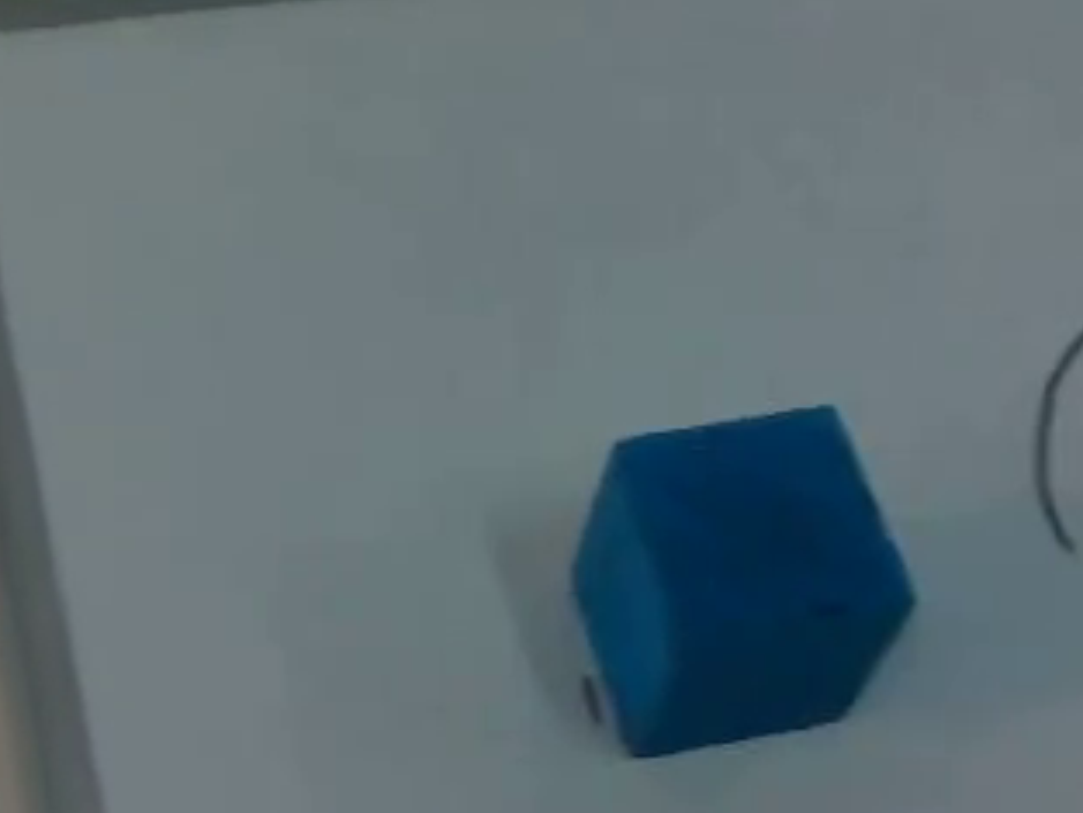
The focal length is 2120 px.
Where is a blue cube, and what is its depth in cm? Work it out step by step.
Position in the image: (738, 569)
Endpoints: (581, 608), (894, 549)
Apparent span = √((894 - 581)² + (608 - 549)²) = 319 px
Actual span ≈ 6.8 cm
Depth = focal length × actual span / apparent span = 2120 × 6.8 / 319 = 45.2 cm
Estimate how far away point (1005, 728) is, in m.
0.46
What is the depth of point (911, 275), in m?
0.53
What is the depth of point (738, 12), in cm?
57.8
